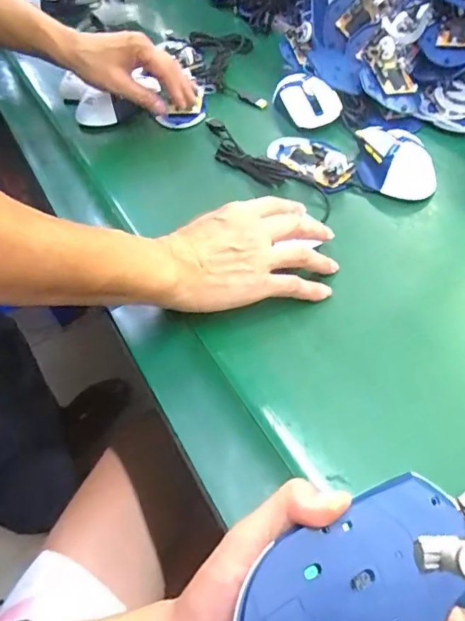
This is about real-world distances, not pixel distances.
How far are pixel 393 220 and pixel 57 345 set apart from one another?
1.135m

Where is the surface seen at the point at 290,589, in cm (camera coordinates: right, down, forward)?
(2.7, 12.2, 24.5)

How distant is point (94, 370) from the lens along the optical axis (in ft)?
4.881

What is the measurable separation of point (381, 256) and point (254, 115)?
1.041 ft

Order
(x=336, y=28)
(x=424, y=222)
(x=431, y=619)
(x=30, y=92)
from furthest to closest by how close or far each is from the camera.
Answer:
(x=30, y=92) → (x=336, y=28) → (x=424, y=222) → (x=431, y=619)

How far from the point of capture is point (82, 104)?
655 mm

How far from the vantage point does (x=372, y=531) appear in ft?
0.834

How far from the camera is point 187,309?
0.418 m

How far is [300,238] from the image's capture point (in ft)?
1.499

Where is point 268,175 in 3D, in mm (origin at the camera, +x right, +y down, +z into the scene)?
(42, -156, 571)

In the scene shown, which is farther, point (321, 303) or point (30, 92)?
point (30, 92)

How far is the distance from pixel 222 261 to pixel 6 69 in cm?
61.8

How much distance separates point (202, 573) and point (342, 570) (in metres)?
0.069

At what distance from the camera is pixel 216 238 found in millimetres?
425

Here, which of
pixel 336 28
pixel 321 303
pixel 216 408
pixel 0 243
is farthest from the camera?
pixel 336 28

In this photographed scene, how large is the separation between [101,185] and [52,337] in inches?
31.42

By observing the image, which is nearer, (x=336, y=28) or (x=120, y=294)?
(x=120, y=294)

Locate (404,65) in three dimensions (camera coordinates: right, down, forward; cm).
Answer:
(23.0, -32.8, 63.6)

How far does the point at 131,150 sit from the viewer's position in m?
0.689

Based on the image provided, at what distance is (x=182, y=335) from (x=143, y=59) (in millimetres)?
354

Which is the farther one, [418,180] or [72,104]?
[72,104]

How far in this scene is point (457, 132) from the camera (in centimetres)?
59.8

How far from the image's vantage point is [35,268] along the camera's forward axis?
31.3 cm
